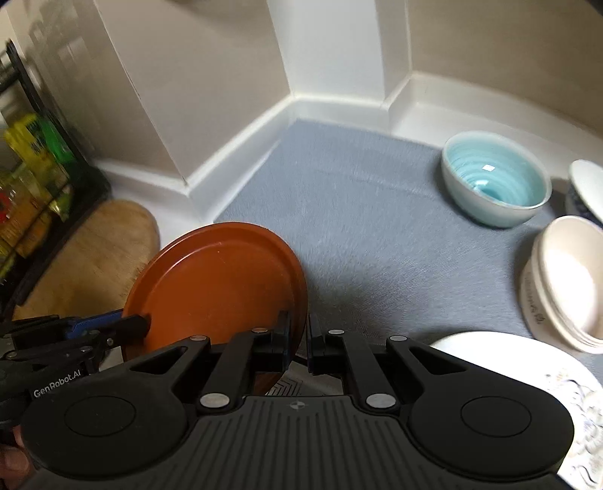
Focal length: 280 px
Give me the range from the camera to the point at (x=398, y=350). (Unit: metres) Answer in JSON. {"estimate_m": 0.080}
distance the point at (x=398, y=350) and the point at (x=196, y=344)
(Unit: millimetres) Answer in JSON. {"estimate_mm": 64}
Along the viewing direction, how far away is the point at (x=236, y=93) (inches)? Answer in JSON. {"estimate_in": 11.9}
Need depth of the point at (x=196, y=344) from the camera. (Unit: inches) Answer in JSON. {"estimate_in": 3.3}
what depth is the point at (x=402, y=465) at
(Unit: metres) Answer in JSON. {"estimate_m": 0.037}
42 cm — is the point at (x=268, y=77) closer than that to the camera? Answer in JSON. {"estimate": true}
